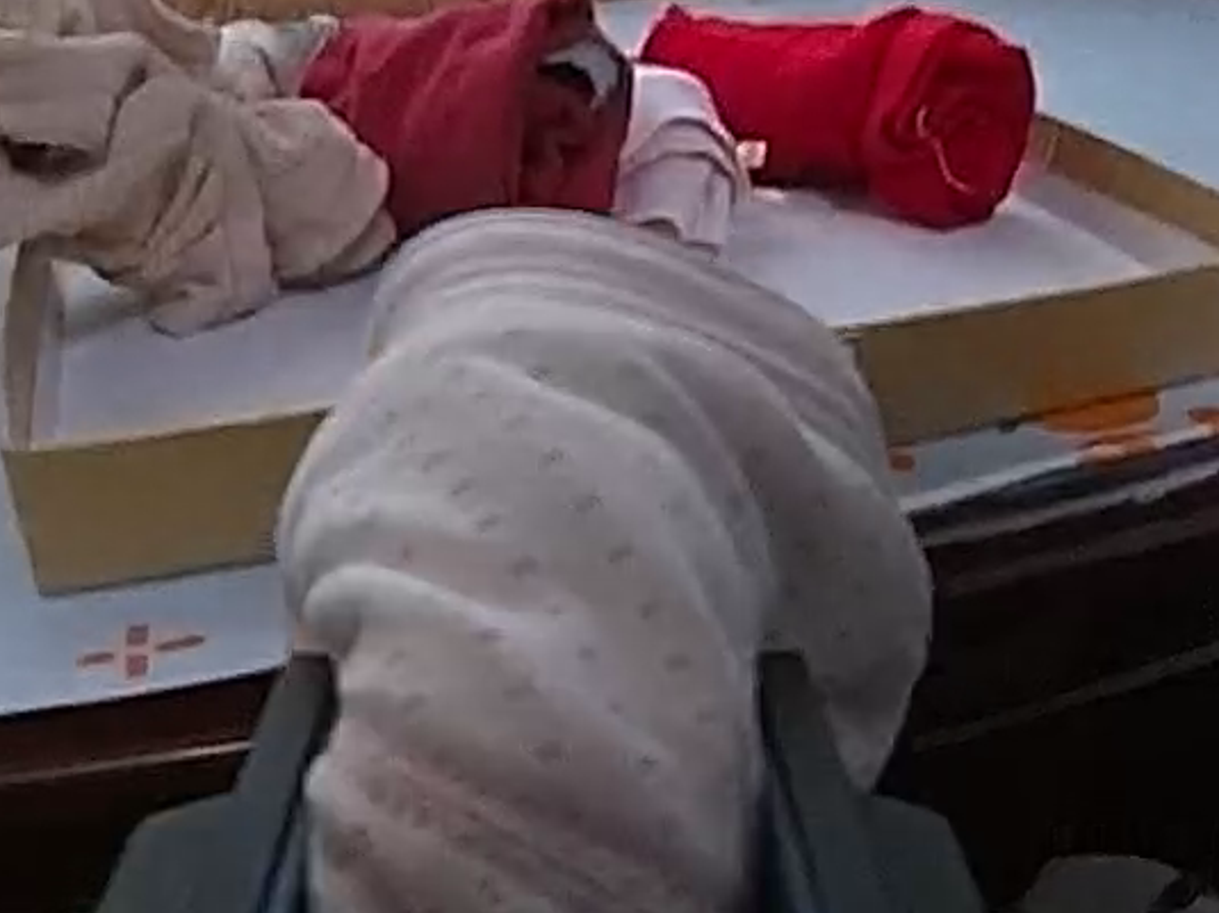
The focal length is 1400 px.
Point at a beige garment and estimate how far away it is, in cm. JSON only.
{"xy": [133, 137], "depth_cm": 29.4}
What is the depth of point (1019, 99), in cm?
37.9
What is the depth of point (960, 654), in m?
0.246
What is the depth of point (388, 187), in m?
0.352
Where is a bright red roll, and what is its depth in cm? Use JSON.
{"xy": [905, 108], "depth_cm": 37.5}
